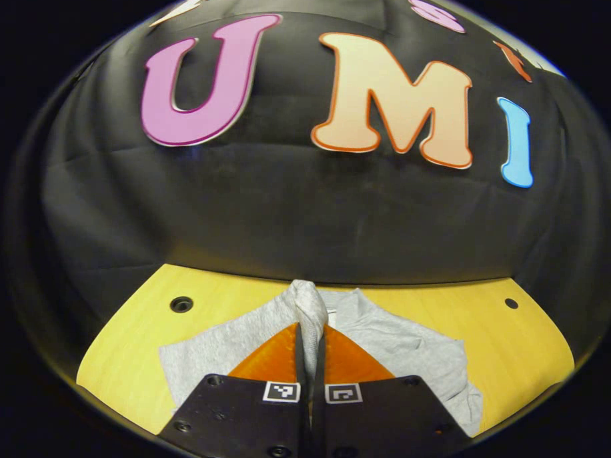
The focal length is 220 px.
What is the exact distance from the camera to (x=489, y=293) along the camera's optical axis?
0.416 metres

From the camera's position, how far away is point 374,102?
311 mm

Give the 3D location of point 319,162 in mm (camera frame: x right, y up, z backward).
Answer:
(25, 136, -364)

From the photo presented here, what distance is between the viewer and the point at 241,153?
0.347 meters

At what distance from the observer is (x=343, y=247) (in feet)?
1.475

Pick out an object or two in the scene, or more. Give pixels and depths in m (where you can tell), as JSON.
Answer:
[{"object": "grey garment", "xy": [395, 344], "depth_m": 0.285}, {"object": "sleeve", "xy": [309, 303]}]

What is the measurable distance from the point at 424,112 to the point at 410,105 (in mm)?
34

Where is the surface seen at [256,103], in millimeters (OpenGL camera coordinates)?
(-86, 245, -299)

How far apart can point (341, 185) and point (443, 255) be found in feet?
1.006

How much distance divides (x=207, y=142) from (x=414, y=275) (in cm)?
55.2

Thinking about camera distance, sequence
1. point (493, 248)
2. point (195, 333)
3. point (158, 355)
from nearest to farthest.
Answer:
point (158, 355) → point (195, 333) → point (493, 248)

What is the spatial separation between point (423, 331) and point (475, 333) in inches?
6.55

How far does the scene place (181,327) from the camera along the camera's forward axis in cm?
30.5

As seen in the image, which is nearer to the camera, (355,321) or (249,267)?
(355,321)

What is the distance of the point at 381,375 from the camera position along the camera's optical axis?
7.3 cm

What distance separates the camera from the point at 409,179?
0.379 metres

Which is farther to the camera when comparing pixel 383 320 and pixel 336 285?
pixel 336 285

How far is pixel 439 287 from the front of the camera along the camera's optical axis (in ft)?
1.508
